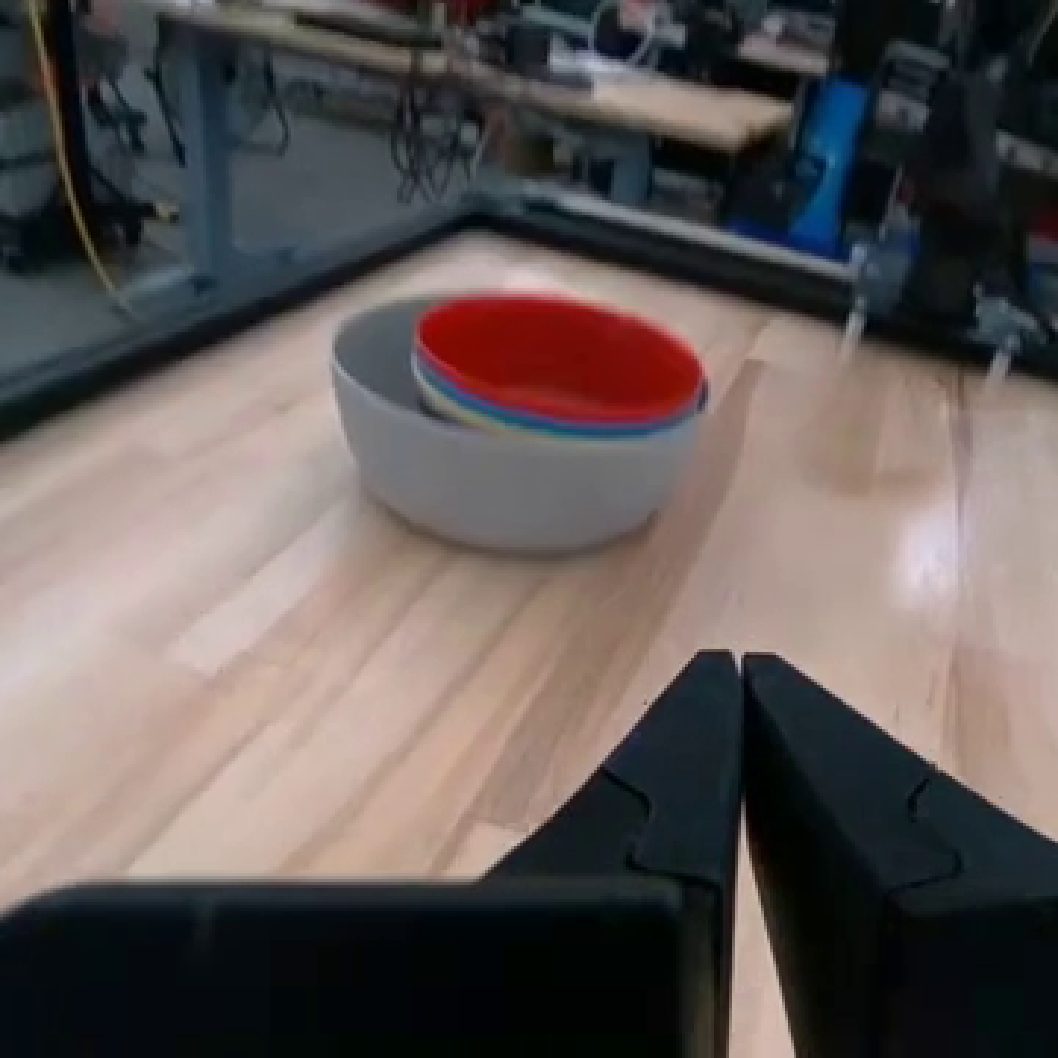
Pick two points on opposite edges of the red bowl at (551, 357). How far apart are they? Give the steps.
Physical size ≈ 11.8 cm
Edges: (417, 331), (700, 388)
Size in the image = √((700 − 417)² + (388 − 331)²) = 289 px
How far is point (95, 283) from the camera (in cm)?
261.9
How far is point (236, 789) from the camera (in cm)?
25.9
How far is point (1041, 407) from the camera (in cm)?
64.3
